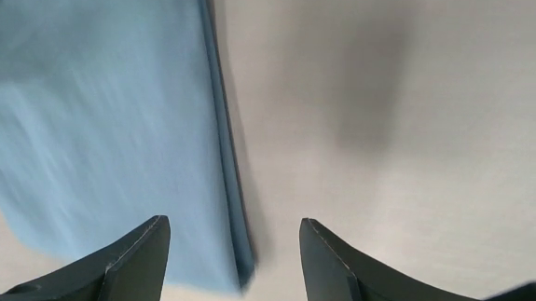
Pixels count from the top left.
1. Given the gripper's current pointing direction, how far ahead of the fingertips is the blue cloth located at (81, 79)?
1. 395 millimeters
2. 111 millimeters
3. 209 millimeters
4. 59 millimeters
2
2. What lateral correction lines the TCP up with the blue cloth located at (81, 79)?
1. left 96 millimeters
2. right 96 millimeters
1
